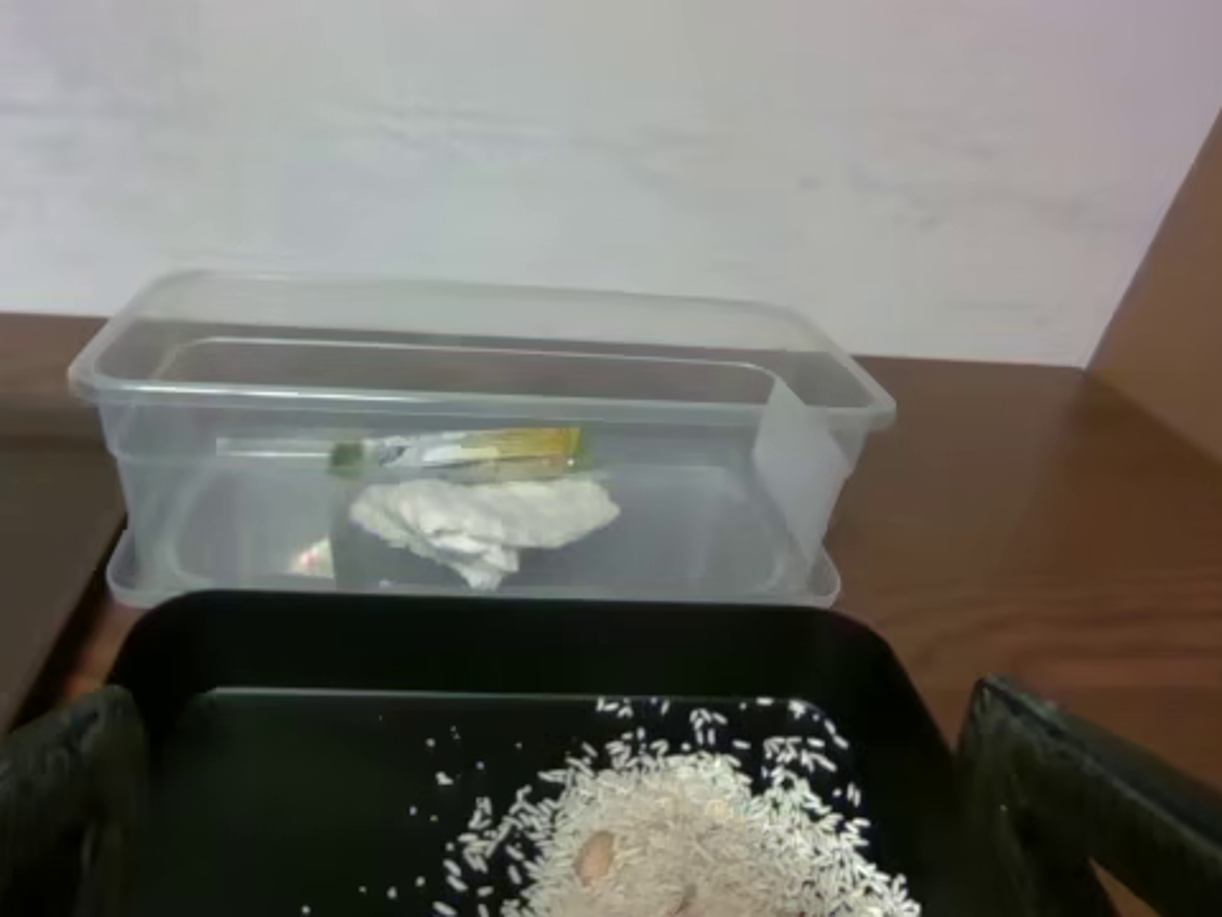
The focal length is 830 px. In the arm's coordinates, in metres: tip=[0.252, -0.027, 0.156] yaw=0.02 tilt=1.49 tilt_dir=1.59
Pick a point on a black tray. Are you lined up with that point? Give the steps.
Black tray: pixel (301, 689)
Going straight down, the gripper lands: below the picture
Gap right in the picture ≈ -0.080 m
Gap up in the picture ≈ 0.165 m
Picture right, in the arm's axes = (cos(yaw), sin(yaw)) = (cos(0.02), sin(0.02)) = (1.000, 0.020)
Picture up, in the arm's axes = (-sin(yaw), cos(yaw)) = (-0.020, 1.000)
Move = gap right * picture right + gap up * picture up = -0.080 * (1.000, 0.020) + 0.165 * (-0.020, 1.000) = (-0.083, 0.163) m
Target = tip + move = (0.252, -0.027) + (-0.083, 0.163) = (0.169, 0.136) m
Length of the move = sqrt((-0.083)^2 + 0.163^2) = 0.183 m
Lined up (within 0.02 m)? 0.183 >= 0.02, so no
